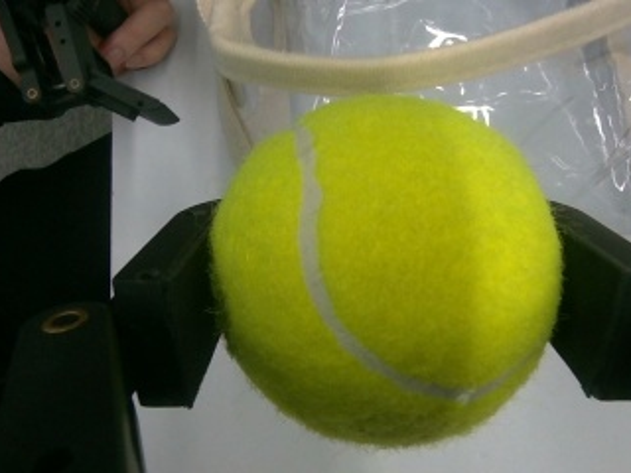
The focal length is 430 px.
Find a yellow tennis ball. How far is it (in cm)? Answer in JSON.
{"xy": [387, 241], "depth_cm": 6.8}
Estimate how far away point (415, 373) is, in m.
0.067
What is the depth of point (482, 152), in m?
0.078
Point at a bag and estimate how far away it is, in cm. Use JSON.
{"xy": [616, 83], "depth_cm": 30.2}
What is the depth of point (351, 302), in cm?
6.6
